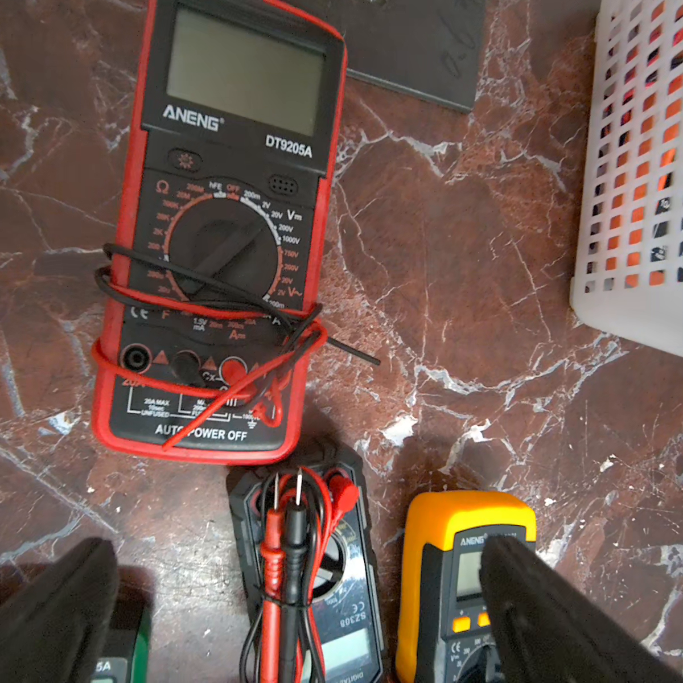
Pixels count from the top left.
With depth held fixed, what translation aligns the gripper with the red-and-black multimeter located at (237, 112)? Roughly is fine.
Answer: Left by 0.02 m and up by 0.09 m
I'm trying to aim at the white basket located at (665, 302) — tell me the sideways and up/down shift. Roughly is fine.
Answer: Right by 0.17 m and up by 0.02 m
How far ahead along the tool axis is the red-and-black multimeter from the TCP? Roughly is fine.
Answer: About 0.12 m
